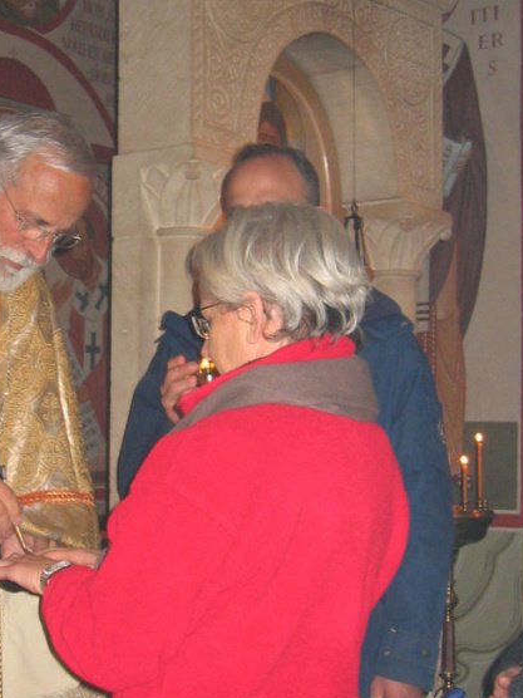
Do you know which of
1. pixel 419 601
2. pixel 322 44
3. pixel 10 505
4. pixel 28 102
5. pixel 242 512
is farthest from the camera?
pixel 28 102

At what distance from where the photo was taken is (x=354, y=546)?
5.79ft

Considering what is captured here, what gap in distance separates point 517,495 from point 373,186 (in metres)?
1.84

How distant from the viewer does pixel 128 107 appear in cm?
357

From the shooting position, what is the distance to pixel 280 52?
152 inches

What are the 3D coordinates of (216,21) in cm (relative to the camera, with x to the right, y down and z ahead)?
(-12, -86, 356)

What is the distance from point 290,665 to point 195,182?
186 centimetres

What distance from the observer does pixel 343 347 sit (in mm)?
1865

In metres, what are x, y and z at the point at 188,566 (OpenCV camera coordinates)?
(-0.09, 0.28, 1.66)

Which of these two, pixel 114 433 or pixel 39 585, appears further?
pixel 114 433

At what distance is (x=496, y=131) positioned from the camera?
5.91 metres

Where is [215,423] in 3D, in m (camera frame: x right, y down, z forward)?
(-0.06, 0.10, 1.72)

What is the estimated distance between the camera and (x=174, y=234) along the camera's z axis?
345 cm

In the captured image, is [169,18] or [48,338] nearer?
[48,338]

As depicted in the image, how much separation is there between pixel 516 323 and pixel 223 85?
2613mm

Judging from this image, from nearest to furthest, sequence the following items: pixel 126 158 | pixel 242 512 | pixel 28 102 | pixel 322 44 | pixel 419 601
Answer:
pixel 242 512 < pixel 419 601 < pixel 126 158 < pixel 322 44 < pixel 28 102

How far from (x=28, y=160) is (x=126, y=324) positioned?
1.07 m

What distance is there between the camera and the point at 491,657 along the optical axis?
5511mm

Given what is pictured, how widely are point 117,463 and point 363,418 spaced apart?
4.77 ft

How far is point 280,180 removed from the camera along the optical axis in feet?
9.40

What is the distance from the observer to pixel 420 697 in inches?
103

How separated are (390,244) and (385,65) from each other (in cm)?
57

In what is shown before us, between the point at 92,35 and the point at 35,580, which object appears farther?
the point at 92,35
